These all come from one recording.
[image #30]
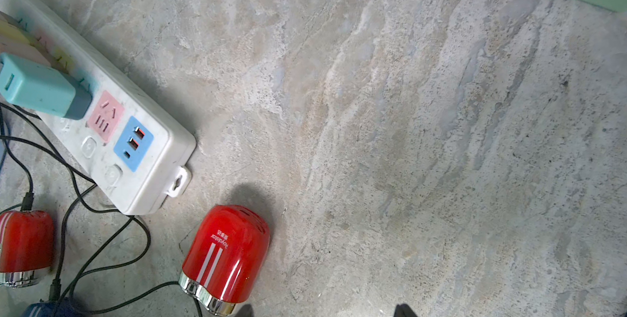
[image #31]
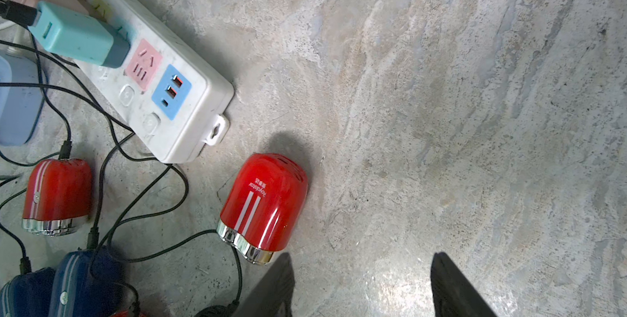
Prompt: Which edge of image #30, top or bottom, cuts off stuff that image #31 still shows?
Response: bottom

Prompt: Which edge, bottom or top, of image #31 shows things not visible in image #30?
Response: bottom

